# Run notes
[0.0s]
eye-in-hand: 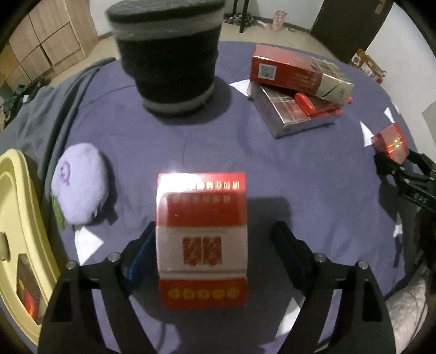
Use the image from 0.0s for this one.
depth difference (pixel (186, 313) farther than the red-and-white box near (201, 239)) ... 2.9 cm
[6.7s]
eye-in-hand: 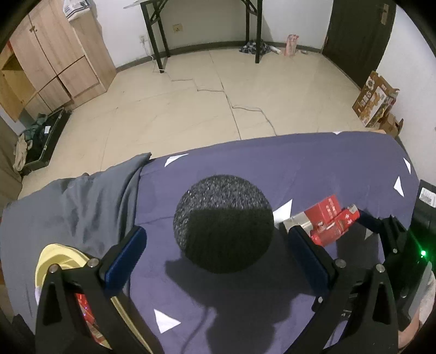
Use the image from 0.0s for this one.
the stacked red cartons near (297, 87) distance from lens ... 11.6 cm
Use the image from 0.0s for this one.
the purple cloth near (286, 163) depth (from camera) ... 13.9 cm
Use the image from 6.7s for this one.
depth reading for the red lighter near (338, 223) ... 16.3 cm
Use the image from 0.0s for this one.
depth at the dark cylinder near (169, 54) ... 7.0 cm
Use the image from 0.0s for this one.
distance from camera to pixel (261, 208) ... 12.9 cm
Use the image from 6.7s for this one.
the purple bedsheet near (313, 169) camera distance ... 21.9 cm
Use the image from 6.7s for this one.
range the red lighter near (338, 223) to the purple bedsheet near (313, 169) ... 9.0 cm
